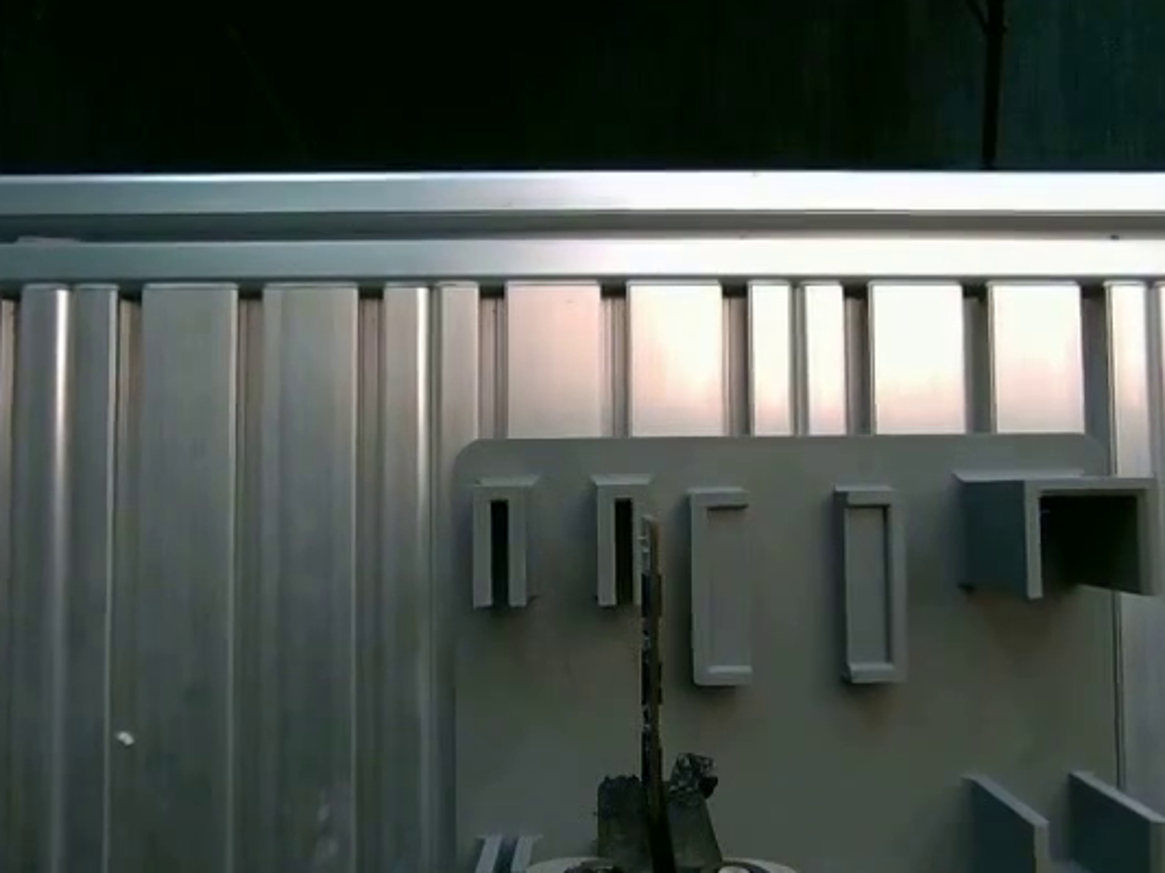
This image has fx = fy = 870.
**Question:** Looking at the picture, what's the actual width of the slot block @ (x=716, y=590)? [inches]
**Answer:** 0.7in.

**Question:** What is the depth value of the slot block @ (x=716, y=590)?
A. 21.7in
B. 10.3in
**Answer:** B.

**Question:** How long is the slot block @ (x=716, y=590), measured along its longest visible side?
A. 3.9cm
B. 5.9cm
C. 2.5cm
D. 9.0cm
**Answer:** B.

